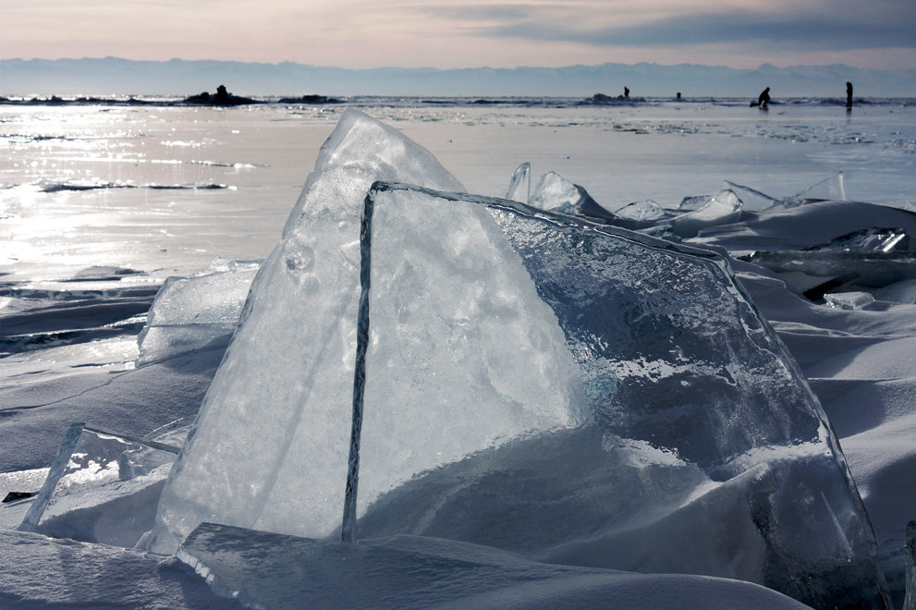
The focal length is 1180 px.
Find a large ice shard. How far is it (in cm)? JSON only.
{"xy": [592, 404], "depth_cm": 184.7}
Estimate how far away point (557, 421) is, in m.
1.849
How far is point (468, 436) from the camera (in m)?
1.847
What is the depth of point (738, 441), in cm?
183.8
